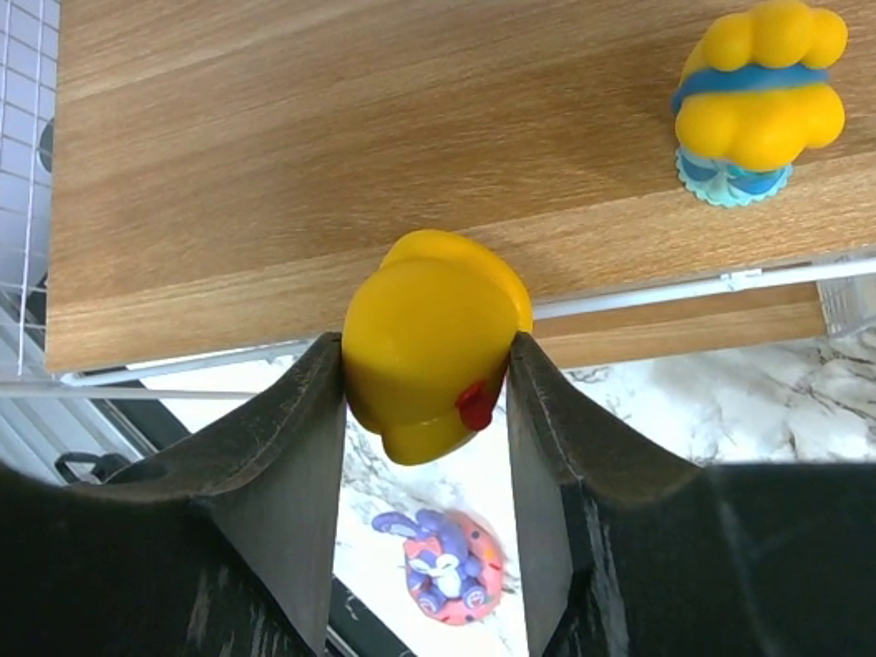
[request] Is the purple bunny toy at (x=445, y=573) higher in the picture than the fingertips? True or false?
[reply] False.
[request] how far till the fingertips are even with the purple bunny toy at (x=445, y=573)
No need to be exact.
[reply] The purple bunny toy at (x=445, y=573) is 2cm ahead.
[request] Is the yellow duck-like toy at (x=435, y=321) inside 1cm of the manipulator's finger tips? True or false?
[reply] False
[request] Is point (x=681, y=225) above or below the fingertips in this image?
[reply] Point (x=681, y=225) appears above the fingertips in the image.
